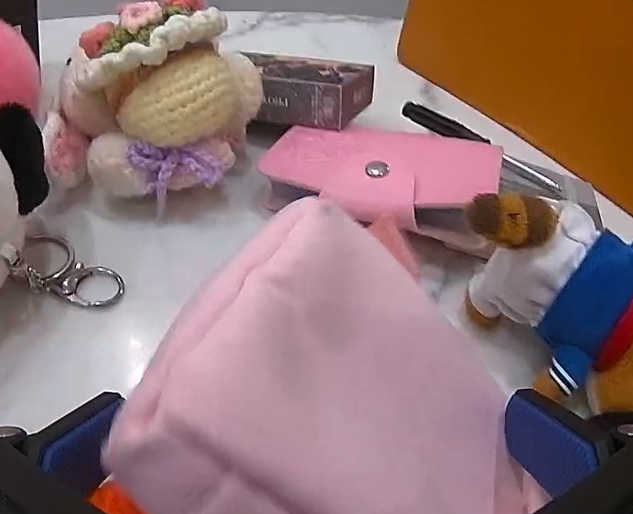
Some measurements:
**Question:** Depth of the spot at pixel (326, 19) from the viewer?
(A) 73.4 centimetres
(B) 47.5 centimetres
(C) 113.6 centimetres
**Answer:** B

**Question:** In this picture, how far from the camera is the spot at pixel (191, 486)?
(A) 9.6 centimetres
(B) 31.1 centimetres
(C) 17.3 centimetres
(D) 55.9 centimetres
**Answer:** A

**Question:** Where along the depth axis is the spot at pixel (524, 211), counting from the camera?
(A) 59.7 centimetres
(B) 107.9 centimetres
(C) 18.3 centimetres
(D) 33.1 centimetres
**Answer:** C

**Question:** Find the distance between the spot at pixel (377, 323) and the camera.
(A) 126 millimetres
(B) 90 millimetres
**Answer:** A

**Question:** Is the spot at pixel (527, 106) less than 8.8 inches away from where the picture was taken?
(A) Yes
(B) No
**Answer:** B

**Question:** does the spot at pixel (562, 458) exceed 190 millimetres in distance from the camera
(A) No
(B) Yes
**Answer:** A

